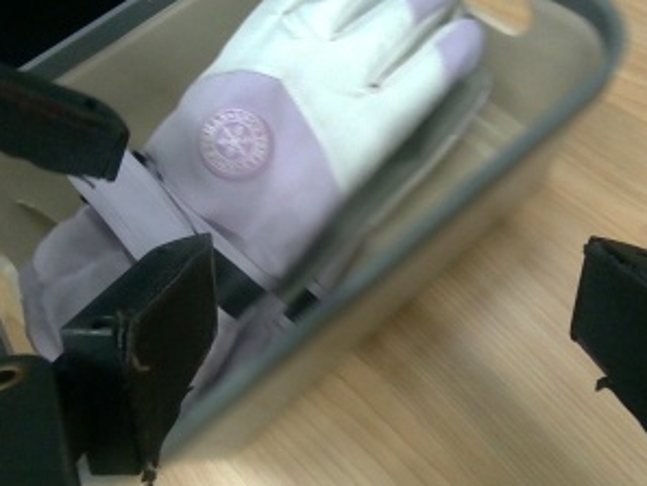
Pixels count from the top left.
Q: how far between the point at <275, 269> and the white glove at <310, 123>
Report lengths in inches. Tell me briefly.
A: approx 2.5 inches
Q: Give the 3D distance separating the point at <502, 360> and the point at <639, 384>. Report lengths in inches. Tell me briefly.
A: Roughly 5.7 inches in a straight line.
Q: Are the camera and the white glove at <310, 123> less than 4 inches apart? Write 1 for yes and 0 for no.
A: 0
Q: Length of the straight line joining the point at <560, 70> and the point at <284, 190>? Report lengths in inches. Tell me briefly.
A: About 5.5 inches, straight-line.
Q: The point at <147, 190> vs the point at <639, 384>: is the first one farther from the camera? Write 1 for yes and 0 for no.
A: 1
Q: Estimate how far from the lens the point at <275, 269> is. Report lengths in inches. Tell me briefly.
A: Looks like 7.4 inches.
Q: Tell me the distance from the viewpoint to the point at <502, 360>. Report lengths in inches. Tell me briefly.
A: Somewhere near 8.4 inches.
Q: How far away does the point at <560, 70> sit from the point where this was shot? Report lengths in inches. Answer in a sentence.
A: I'd say 8.4 inches.
